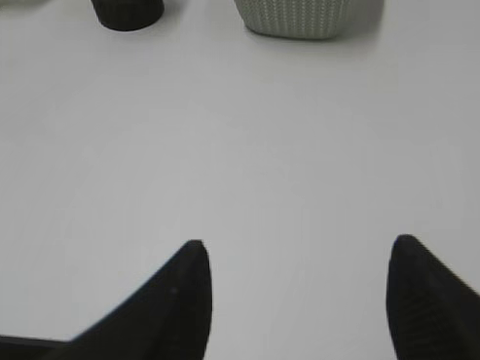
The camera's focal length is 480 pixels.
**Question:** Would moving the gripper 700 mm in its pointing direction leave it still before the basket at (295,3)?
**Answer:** No.

